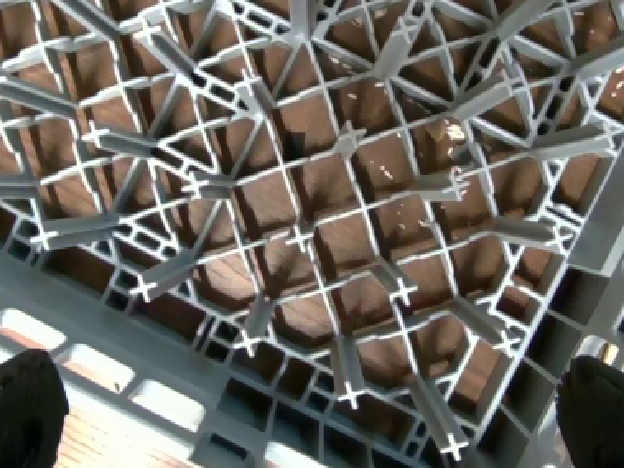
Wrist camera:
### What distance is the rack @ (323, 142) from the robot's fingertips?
Approx. 248mm.

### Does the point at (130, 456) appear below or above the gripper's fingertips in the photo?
Below.

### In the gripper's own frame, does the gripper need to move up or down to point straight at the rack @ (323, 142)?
Down.

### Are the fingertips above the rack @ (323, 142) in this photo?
No.

